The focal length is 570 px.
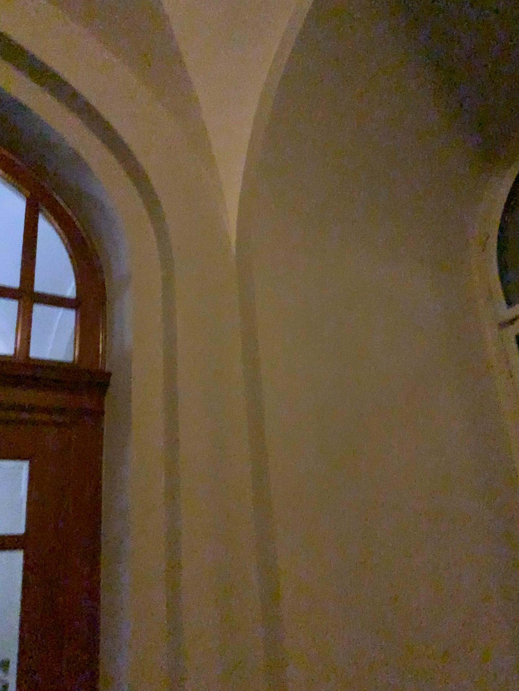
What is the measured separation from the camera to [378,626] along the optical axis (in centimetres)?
234

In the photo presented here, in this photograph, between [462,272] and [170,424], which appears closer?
[170,424]

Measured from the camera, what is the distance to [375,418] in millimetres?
2736

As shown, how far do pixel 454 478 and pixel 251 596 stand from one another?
1168 millimetres

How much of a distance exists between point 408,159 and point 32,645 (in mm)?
2937

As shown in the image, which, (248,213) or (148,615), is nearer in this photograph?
(148,615)

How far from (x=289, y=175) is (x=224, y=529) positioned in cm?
174

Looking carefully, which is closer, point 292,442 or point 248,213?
point 292,442

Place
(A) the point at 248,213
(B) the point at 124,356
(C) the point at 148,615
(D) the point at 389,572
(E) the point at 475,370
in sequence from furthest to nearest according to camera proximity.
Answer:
(E) the point at 475,370, (A) the point at 248,213, (B) the point at 124,356, (D) the point at 389,572, (C) the point at 148,615

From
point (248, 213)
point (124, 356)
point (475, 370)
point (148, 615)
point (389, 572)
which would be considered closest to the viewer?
point (148, 615)

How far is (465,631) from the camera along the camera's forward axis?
250 cm

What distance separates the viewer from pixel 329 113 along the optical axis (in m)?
2.92

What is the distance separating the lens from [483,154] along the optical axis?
10.8 ft

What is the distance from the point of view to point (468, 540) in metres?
2.70

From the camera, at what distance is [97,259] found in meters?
2.95

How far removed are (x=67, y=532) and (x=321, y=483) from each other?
3.72 feet

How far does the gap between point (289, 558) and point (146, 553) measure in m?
0.57

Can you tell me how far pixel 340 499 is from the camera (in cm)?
250

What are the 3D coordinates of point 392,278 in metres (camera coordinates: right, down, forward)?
(0.73, -0.33, 3.12)

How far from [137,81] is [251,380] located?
1636mm

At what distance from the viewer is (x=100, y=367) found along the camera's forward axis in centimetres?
276

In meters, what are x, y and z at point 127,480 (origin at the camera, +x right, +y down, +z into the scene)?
(-0.56, 0.61, 2.46)

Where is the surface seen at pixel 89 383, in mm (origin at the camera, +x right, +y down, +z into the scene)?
(-804, 215, 2734)
